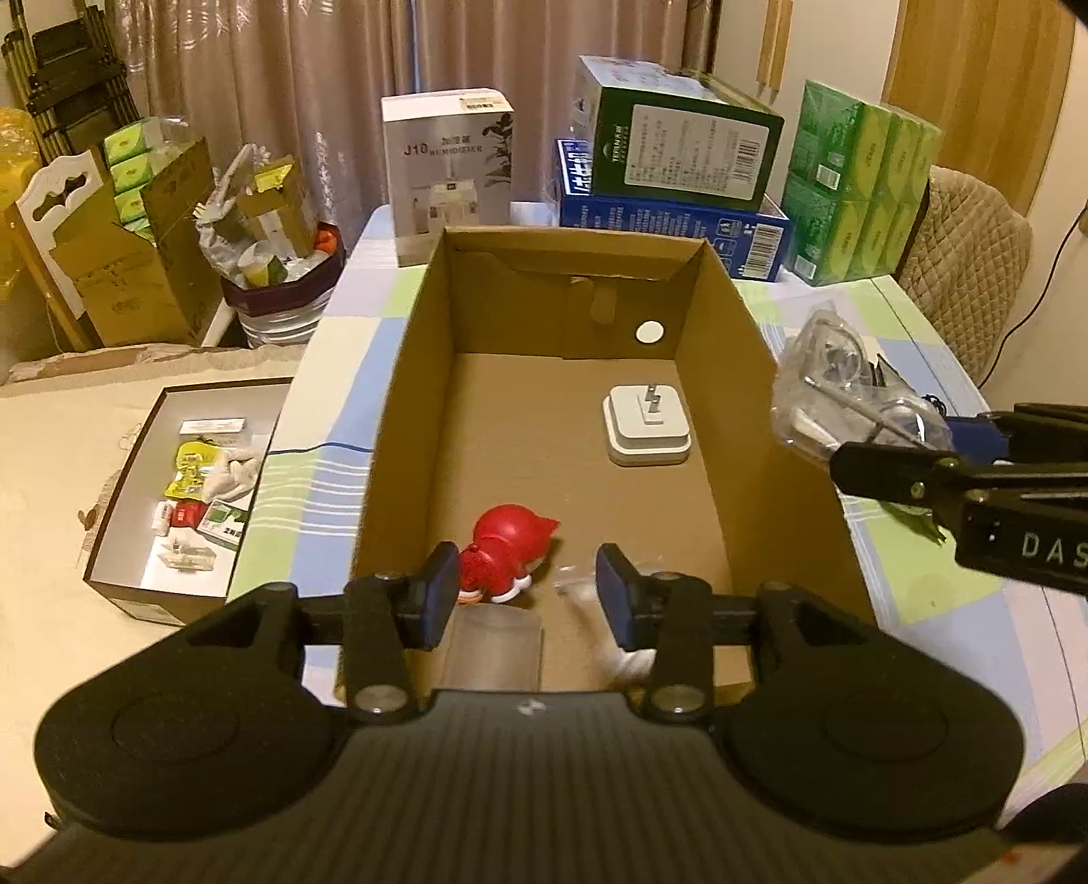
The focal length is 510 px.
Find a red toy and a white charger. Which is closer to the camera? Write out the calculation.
Red toy: at (511, 538), depth ≈ 28.4 cm
White charger: at (647, 428), depth ≈ 36.3 cm
Compare the depths: 28.4 < 36.3
Closer to the camera: red toy
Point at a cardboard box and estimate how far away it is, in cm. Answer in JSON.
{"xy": [749, 243], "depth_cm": 53.2}
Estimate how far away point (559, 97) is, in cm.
125.8
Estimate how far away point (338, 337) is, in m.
0.465
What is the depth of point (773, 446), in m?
0.268
